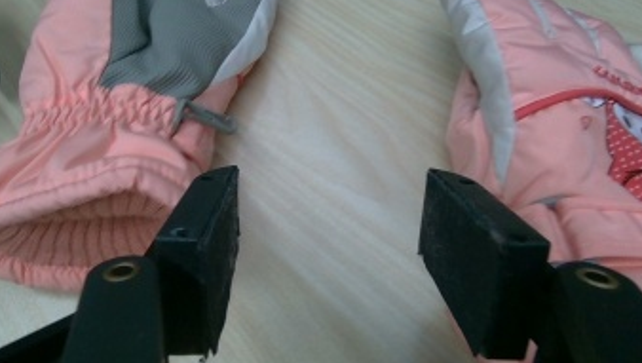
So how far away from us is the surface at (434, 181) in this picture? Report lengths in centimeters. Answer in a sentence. From where the picture was taken, the surface at (434, 181) is about 9.9cm away.
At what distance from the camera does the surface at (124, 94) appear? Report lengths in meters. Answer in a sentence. The distance between the lens and the surface at (124, 94) is 0.155m.
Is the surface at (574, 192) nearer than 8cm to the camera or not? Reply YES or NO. NO
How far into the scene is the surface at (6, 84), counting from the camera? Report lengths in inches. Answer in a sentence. The range from the camera to the surface at (6, 84) is 8.4in.
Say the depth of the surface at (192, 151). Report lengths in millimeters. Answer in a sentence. From where the picture was taken, the surface at (192, 151) is about 156mm away.
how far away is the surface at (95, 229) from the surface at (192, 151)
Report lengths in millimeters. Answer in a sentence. In the real scene, the surface at (192, 151) and the surface at (95, 229) are separated by 45mm, point to point.
